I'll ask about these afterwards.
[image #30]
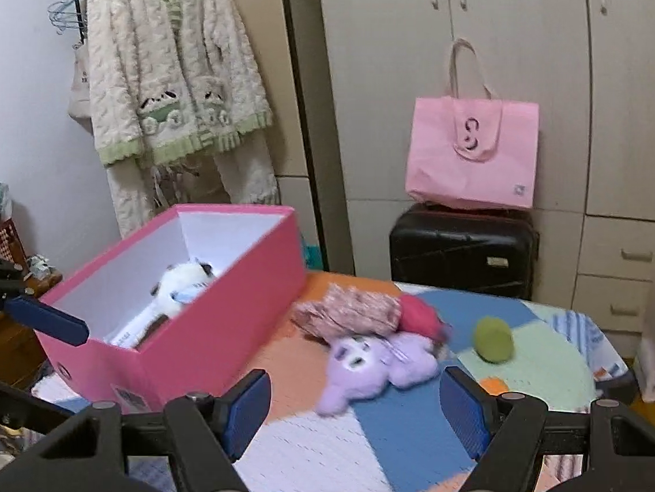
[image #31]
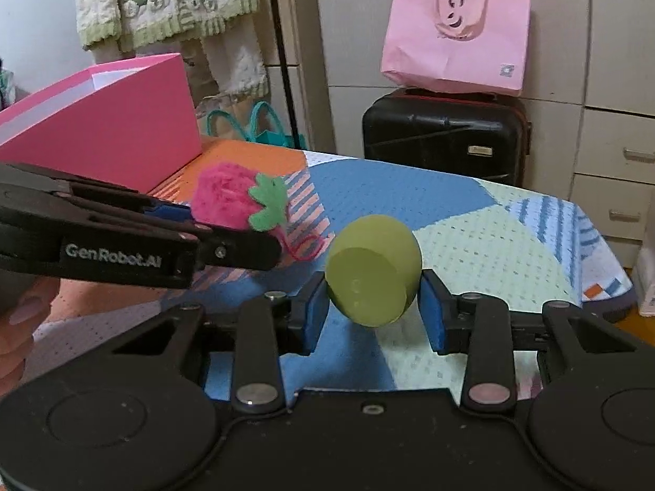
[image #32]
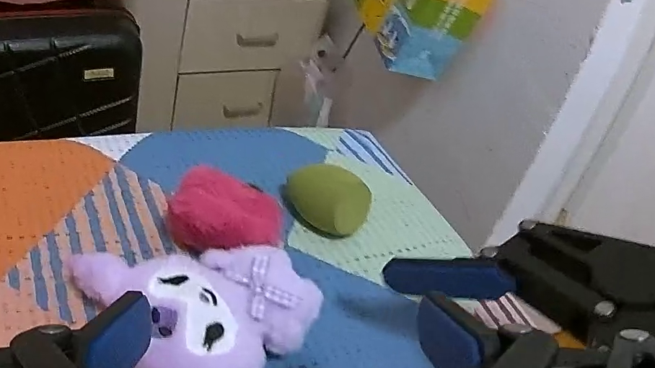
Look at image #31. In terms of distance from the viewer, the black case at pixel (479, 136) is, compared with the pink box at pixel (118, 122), farther.
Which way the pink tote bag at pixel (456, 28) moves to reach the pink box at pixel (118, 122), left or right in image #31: left.
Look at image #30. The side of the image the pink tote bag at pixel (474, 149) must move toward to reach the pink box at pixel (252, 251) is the left.
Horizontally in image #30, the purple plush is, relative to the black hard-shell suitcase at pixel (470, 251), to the left.
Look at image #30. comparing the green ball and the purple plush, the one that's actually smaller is the green ball.
